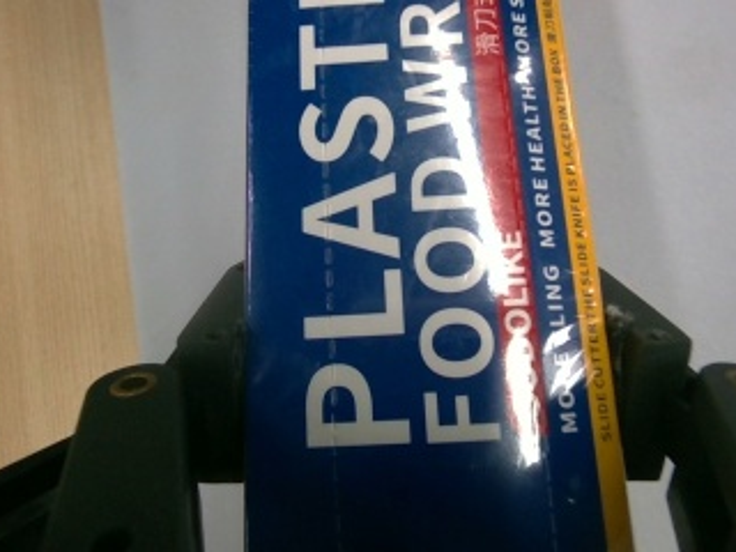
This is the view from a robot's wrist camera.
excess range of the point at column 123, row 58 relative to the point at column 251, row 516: 4.6 in
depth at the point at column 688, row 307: 6.2 in
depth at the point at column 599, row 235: 6.4 in
